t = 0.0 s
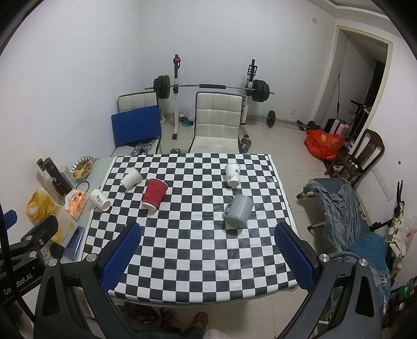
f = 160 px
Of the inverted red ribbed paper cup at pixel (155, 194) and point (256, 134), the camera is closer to the inverted red ribbed paper cup at pixel (155, 194).
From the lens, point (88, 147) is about 87.7 cm away.
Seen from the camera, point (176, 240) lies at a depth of 54.0 cm.
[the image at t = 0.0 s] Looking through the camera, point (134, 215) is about 58.9 cm away.
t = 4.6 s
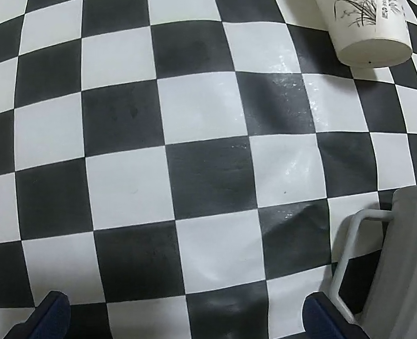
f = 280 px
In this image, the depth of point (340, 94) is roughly 15.3 cm.
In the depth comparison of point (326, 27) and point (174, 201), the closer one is point (174, 201).
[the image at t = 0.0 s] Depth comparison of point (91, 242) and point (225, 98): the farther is point (225, 98).
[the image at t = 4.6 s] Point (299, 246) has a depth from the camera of 13.5 cm.
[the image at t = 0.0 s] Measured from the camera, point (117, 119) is 119.9 cm away.
